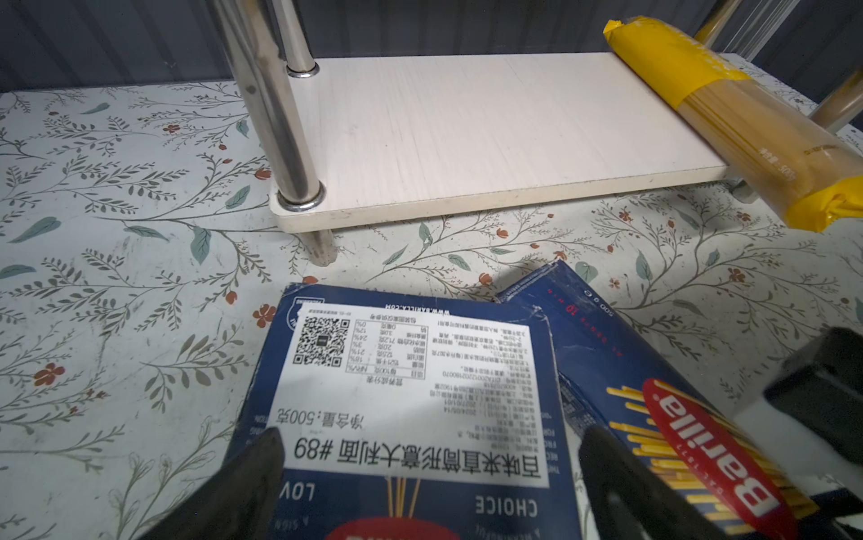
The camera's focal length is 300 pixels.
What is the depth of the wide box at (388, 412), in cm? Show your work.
Real size ≈ 13.6 cm
Edge pixels: (241, 412), (560, 412)
Size in pixels = 560 − 241 = 319 px
Distance = focal length × real size ÷ size in pixels = 300 × 13.6 ÷ 319 = 12.8 cm
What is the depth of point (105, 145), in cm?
30.5
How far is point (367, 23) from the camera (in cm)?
42.2
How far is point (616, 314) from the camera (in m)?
0.20
